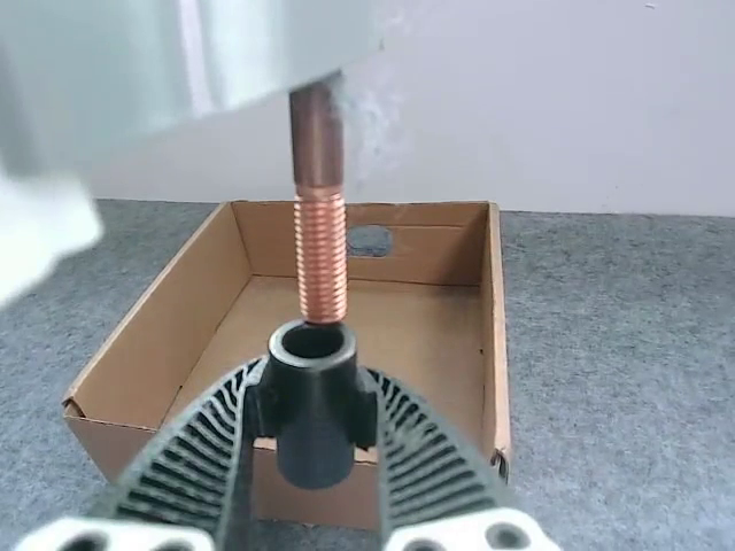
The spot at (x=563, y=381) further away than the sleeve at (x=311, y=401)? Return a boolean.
True

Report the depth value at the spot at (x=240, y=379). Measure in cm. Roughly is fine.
11 cm.

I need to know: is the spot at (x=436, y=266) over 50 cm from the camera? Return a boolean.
False

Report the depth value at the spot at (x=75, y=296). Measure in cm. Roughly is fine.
39 cm.

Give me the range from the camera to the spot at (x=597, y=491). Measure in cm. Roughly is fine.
24 cm.

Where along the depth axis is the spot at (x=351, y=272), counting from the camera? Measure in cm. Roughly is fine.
39 cm.

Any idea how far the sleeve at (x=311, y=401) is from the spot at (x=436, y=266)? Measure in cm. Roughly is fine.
27 cm.

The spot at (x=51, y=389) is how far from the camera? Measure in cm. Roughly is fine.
31 cm.

